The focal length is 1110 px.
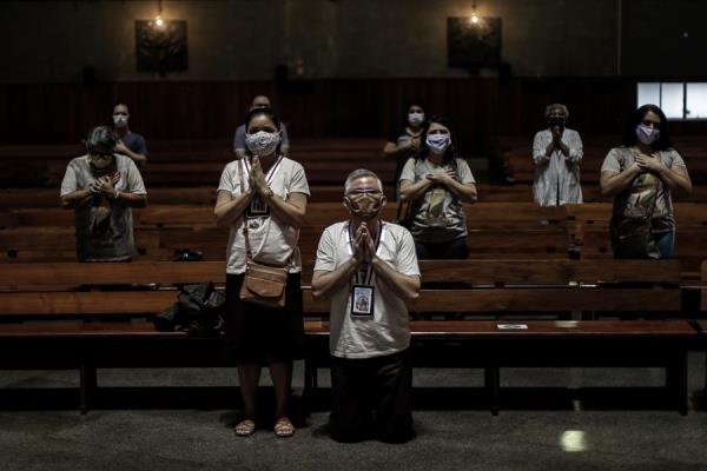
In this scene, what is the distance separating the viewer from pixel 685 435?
18.4 feet

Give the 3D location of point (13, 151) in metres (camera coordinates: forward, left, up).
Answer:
(14.98, 4.60, 1.14)

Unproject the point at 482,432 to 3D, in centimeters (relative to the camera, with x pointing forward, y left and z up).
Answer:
(568, -66, -101)

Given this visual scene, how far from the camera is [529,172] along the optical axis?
1273 centimetres

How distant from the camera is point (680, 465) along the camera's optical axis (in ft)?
16.8

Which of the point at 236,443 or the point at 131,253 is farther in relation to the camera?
the point at 131,253

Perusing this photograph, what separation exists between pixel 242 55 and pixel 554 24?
506cm

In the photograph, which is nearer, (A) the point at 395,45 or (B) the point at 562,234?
(B) the point at 562,234

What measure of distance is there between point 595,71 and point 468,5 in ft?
7.59

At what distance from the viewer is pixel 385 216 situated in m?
8.84

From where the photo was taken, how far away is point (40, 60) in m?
17.9

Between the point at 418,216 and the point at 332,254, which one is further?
the point at 418,216

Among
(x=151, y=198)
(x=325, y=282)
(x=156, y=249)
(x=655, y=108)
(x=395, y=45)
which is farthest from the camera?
(x=395, y=45)

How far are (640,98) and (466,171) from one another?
1169 centimetres

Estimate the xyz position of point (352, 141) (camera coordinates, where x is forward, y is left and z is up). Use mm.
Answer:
(15578, 8, 1318)

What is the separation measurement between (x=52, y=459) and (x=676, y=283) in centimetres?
369

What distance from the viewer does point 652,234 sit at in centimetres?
662

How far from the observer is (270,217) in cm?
554

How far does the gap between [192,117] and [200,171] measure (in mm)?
5378

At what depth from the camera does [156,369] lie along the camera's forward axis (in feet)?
23.6

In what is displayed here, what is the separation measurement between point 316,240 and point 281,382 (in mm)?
2752

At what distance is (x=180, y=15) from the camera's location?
17.8m

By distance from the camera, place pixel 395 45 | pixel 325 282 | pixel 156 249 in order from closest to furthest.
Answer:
pixel 325 282 → pixel 156 249 → pixel 395 45
